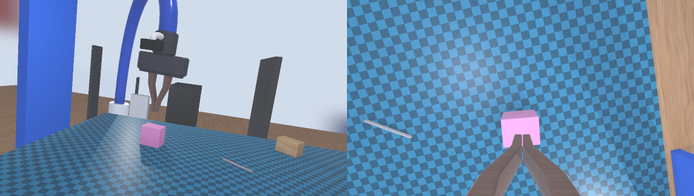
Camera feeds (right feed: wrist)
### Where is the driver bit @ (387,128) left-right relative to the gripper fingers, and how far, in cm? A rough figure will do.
left: 23 centimeters

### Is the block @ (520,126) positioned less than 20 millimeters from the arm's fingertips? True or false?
false

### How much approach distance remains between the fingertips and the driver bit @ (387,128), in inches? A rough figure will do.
3 inches

